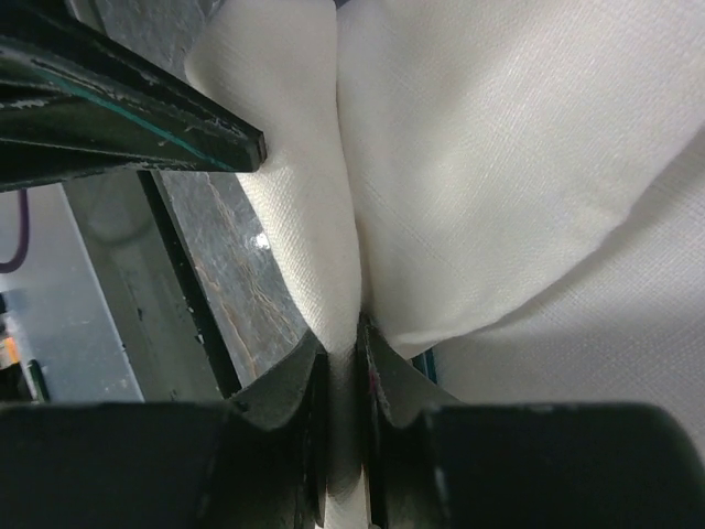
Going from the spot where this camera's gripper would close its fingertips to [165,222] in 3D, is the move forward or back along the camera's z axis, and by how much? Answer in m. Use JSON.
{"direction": "forward", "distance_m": 0.092}

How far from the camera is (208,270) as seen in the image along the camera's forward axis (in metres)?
0.220

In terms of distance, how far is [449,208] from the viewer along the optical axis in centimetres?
11.8

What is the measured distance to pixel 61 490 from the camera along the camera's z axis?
3.0cm

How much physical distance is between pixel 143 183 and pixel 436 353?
19.4cm

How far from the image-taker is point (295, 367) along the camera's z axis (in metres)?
0.098

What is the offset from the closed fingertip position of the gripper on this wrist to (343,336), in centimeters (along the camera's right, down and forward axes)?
(0.0, -0.2, -3.5)

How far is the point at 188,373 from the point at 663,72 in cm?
26.1

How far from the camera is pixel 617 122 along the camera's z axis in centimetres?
9.1

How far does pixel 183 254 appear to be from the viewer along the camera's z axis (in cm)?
24.0

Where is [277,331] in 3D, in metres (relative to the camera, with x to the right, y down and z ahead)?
(-0.033, 0.030, 0.195)

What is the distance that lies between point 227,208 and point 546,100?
142 mm

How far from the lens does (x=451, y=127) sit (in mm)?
113

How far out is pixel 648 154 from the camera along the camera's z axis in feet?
0.292

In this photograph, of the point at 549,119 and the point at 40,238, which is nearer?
the point at 549,119

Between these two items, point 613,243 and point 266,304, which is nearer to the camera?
point 613,243

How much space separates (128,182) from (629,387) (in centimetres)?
26.1

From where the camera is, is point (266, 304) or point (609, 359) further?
point (266, 304)

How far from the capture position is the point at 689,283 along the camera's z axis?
9.1 centimetres

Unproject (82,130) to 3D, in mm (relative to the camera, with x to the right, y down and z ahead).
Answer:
(-56, -28, 88)

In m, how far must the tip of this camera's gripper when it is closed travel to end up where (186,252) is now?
0.128

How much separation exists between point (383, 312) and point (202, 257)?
12.7 centimetres

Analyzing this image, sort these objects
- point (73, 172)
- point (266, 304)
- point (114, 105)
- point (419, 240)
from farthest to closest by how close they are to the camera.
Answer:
1. point (266, 304)
2. point (419, 240)
3. point (73, 172)
4. point (114, 105)

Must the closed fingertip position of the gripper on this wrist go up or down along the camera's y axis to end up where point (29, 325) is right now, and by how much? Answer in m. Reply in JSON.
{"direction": "down", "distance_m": 0.052}

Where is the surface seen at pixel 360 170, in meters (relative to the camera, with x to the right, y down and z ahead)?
(0.003, -0.028, 0.127)

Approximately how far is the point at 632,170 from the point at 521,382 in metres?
0.063

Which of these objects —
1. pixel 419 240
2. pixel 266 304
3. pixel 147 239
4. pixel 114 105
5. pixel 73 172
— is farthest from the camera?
pixel 147 239
